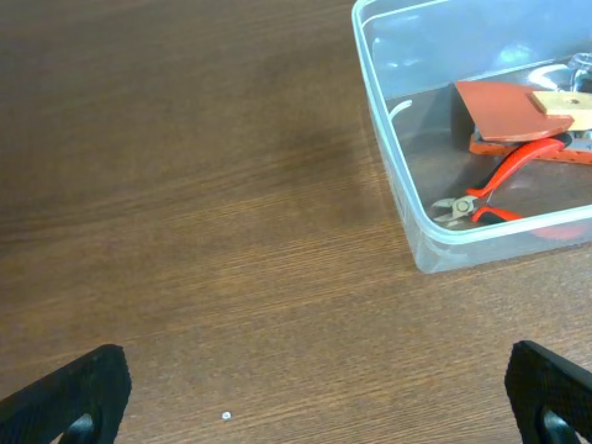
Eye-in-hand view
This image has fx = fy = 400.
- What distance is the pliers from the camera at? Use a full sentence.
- The pliers sits 11.1in from the camera.
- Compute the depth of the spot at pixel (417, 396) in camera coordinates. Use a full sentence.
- The z-distance from the camera to the spot at pixel (417, 396) is 9.9in.
